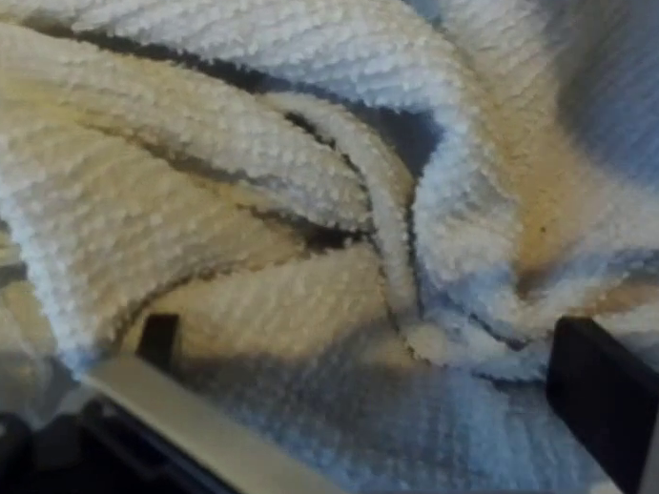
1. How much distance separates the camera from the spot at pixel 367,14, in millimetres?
Close to 159 millimetres.
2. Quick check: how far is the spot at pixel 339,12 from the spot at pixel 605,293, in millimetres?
roughly 89 millimetres
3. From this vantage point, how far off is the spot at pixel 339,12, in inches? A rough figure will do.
The spot at pixel 339,12 sits about 6 inches away.
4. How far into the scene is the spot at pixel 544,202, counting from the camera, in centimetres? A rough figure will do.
It's about 18 centimetres away.
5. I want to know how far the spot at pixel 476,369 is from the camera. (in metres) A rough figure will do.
Estimated at 0.17 metres.
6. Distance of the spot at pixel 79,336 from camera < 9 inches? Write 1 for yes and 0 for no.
1
